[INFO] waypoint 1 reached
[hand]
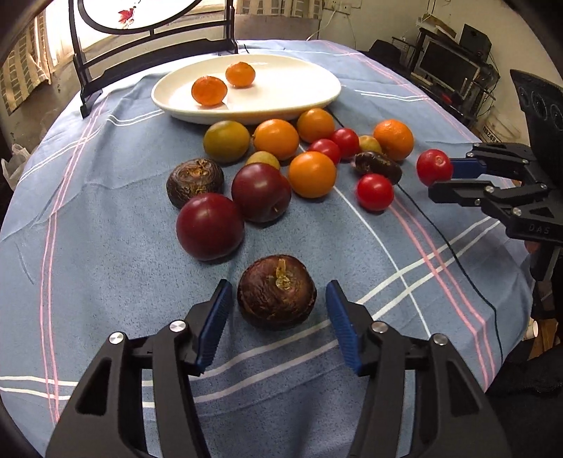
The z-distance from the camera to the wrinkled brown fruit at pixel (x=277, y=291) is 100 mm.
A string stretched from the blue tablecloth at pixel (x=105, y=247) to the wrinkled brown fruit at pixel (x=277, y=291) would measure 133 mm.
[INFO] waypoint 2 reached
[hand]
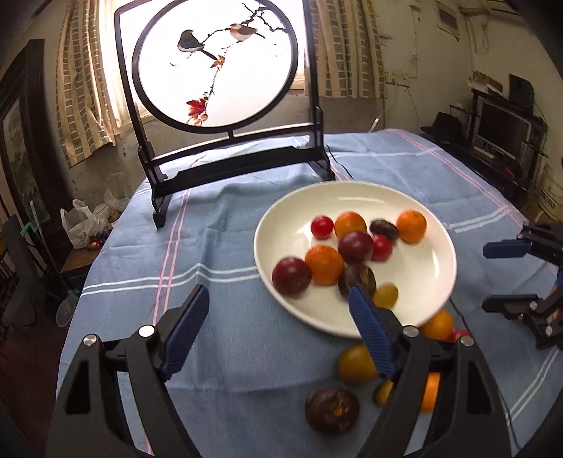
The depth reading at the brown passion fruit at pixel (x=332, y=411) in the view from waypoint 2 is 117 mm.
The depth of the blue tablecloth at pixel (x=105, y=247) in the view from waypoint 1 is 124 mm.
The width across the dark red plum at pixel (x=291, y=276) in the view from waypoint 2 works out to 39 mm.
